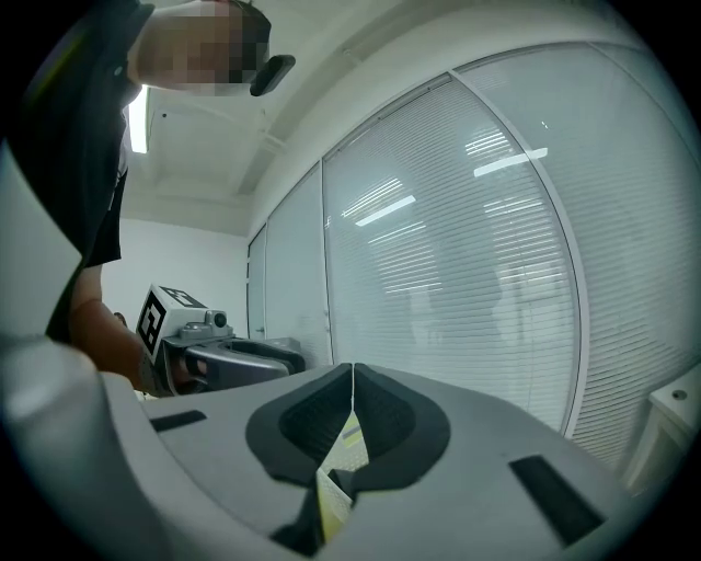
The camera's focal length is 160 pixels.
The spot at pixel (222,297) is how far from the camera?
210.2 centimeters
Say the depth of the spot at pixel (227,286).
217.1 centimeters
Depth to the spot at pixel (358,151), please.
90.3 centimeters
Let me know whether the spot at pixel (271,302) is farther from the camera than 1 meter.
yep
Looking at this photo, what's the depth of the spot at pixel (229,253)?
227.1 centimeters
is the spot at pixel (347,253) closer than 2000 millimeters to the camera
yep
